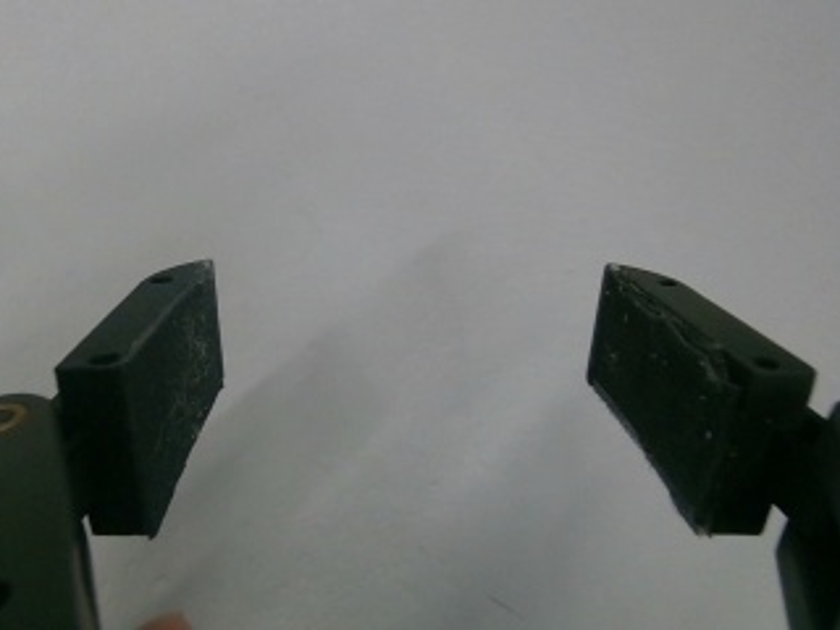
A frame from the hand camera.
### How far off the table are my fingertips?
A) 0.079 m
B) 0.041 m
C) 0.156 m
B

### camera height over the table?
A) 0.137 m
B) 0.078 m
A

